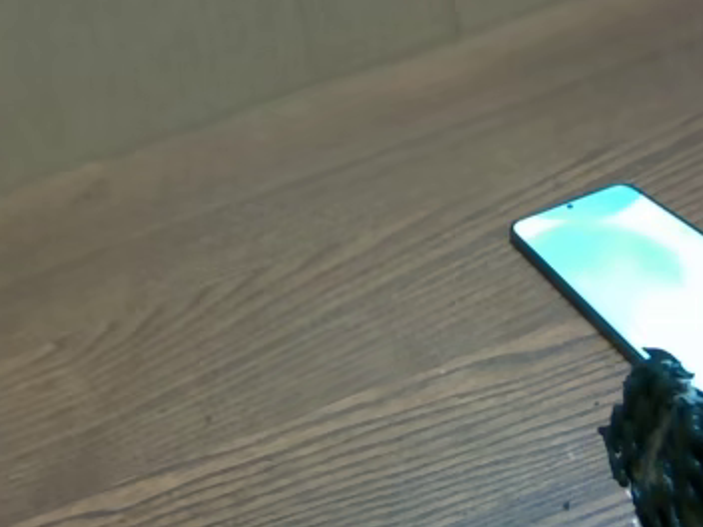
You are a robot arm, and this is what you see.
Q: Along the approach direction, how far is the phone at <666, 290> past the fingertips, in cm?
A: 17.3
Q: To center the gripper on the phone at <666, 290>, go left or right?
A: right
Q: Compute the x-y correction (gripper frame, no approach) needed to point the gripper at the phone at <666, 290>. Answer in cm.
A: right by 18.4; down by 10.2
